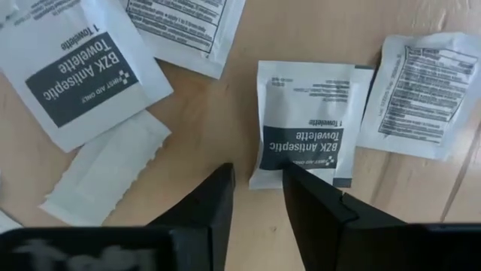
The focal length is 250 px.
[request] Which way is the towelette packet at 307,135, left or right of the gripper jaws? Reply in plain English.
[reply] From the hand's current position, the towelette packet at 307,135 is to the right.
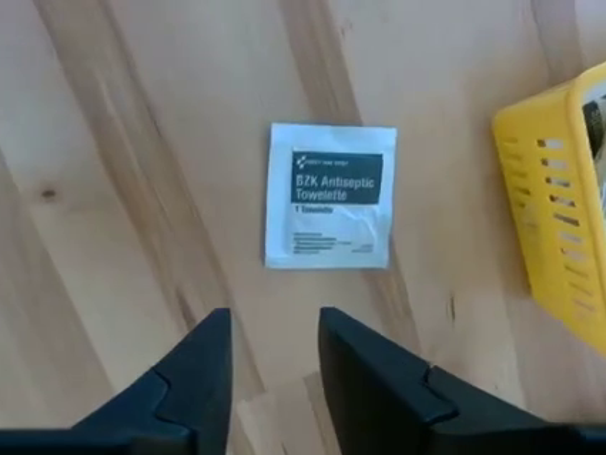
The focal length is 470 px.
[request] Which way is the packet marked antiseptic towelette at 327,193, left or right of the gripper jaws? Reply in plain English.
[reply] From the hand's current position, the packet marked antiseptic towelette at 327,193 is to the right.
